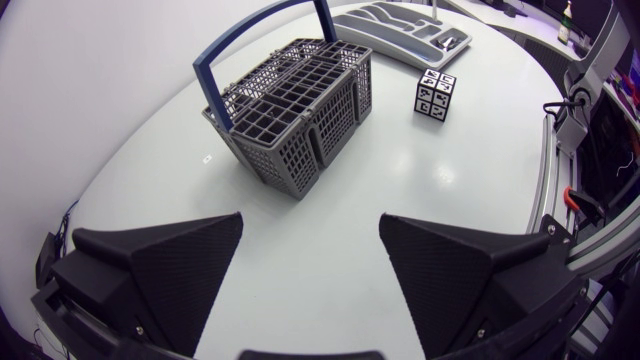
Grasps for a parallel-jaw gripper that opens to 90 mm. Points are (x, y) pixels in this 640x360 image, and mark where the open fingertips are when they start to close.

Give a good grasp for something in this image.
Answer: [[414, 87], [456, 102]]

